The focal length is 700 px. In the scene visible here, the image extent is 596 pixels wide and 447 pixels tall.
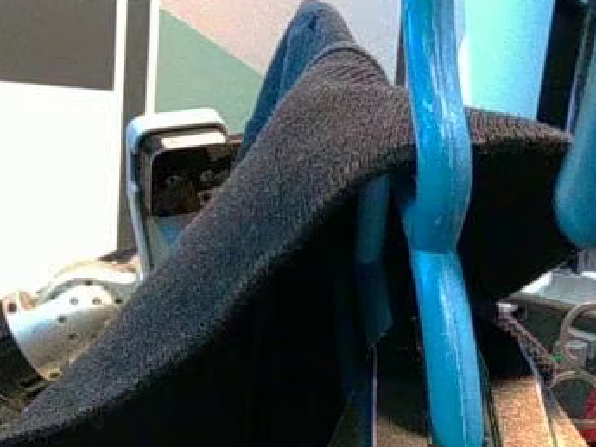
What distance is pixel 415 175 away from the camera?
7.6 cm

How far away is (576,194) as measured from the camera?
0.057 m

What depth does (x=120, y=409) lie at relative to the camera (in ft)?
0.312

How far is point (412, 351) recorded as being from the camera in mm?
77

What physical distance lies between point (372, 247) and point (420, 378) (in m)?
0.026

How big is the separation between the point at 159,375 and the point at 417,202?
0.039 meters

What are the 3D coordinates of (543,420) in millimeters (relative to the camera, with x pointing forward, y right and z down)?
(69, 25, 20)

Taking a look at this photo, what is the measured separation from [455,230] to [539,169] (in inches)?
0.69

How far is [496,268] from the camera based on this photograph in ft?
0.321

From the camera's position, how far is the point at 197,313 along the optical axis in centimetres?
8.5

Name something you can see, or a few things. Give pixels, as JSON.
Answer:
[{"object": "blue hanger", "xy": [436, 268]}]

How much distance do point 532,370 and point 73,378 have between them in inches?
2.41

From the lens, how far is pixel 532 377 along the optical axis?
74mm

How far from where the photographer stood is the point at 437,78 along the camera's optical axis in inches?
2.96

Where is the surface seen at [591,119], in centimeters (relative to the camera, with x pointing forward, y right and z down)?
(5.2, 2.3, -0.8)
